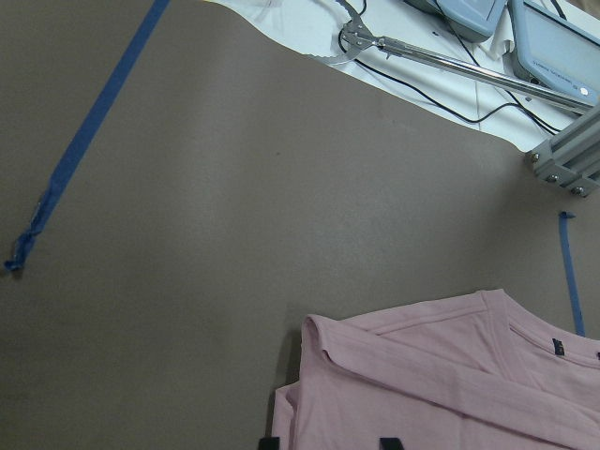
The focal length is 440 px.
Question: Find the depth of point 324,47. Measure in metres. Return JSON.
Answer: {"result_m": 0.573}

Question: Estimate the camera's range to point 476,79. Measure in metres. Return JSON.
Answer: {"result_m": 0.618}

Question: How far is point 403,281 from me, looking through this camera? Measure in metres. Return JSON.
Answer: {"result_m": 0.313}

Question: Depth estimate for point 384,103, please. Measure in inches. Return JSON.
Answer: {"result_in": 15.6}

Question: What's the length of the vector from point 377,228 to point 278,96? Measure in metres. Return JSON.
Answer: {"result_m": 0.132}

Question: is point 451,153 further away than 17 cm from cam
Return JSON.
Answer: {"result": true}

